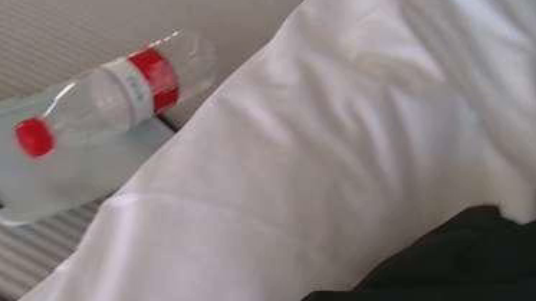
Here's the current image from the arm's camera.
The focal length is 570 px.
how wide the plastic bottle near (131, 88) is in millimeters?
Approx. 59 mm.
